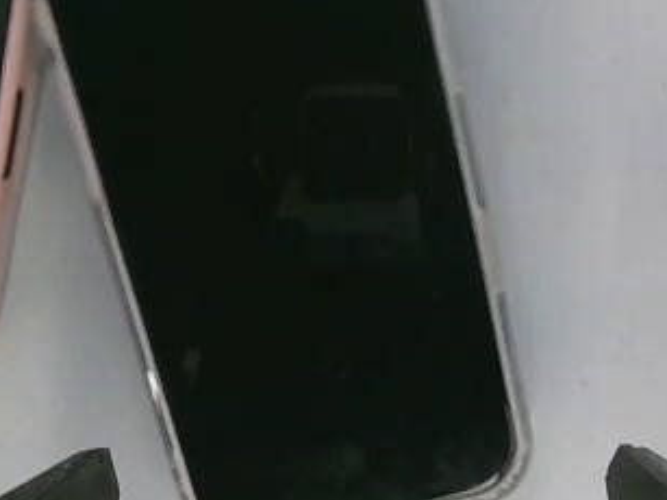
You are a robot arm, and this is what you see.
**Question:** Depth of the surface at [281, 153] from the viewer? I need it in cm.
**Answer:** 17.3 cm

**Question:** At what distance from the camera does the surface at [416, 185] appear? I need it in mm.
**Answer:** 172 mm

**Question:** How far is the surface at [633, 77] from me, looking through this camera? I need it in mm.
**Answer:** 175 mm

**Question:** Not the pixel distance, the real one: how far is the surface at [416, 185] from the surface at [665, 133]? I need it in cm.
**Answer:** 5.3 cm

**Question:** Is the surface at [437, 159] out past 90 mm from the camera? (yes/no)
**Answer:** Yes

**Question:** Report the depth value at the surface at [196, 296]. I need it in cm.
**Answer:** 17.7 cm

